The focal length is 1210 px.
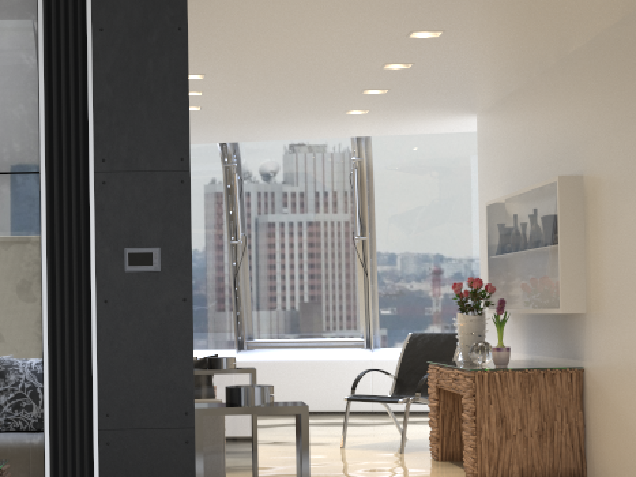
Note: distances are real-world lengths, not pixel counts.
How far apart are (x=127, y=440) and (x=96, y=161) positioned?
0.85 metres

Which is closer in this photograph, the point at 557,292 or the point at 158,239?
the point at 158,239

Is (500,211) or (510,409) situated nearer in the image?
(510,409)

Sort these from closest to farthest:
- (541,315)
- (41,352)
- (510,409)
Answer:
(41,352) < (510,409) < (541,315)

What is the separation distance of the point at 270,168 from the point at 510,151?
13.4ft

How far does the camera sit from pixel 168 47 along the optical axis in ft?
12.0

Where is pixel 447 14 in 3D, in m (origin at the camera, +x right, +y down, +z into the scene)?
(0.76, -1.32, 7.29)

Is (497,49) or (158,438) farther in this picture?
(497,49)

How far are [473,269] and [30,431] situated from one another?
10331 mm

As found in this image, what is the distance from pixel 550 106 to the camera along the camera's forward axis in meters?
8.96

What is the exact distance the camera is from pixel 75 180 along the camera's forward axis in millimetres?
3617

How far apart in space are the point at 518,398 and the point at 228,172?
608 centimetres

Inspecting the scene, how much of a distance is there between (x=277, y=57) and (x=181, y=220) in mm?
4853

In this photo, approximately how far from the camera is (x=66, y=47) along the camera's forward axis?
3642 mm

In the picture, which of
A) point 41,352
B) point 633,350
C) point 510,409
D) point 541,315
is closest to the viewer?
point 41,352

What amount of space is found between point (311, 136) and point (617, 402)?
5.29 meters

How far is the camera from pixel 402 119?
11.2 meters

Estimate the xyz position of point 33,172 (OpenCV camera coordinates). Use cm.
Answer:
(-86, -20, 360)

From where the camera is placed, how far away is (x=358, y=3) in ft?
22.8

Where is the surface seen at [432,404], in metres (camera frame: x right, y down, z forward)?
(0.88, 1.28, 9.37)

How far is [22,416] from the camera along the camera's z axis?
354 centimetres

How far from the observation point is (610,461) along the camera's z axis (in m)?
7.78

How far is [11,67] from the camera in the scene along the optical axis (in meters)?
3.61
